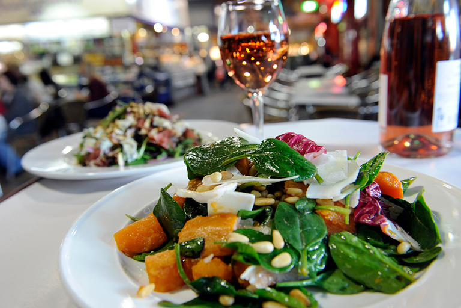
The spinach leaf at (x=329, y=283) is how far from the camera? about 9.7 inches
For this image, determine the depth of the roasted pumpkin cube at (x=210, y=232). about 10.5 inches
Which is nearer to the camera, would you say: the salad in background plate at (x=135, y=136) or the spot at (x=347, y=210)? the spot at (x=347, y=210)
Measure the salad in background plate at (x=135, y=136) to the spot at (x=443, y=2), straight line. about 15.3 inches
